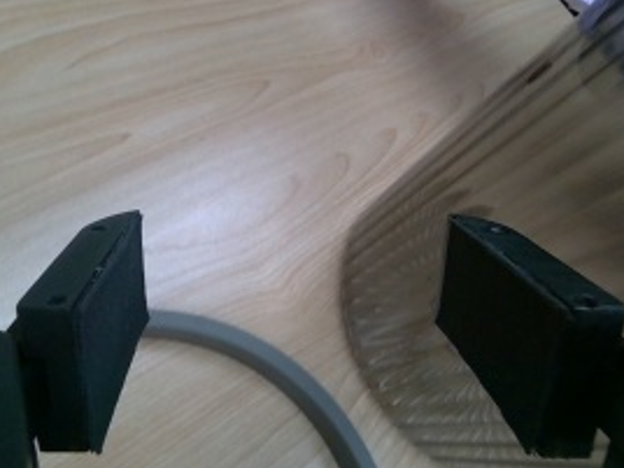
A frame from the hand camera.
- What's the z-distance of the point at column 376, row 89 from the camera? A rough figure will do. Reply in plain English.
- It's about 349 millimetres away.
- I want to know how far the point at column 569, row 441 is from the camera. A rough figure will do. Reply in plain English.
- Around 76 millimetres.
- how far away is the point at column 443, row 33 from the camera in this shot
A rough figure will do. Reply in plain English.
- Roughly 418 millimetres from the viewpoint.
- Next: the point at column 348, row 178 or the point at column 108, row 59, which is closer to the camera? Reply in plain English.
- Closer: the point at column 108, row 59
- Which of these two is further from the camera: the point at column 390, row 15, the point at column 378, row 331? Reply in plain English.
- It would be the point at column 390, row 15.
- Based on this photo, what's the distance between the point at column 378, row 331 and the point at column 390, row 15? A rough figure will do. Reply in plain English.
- They're about 266 millimetres apart.
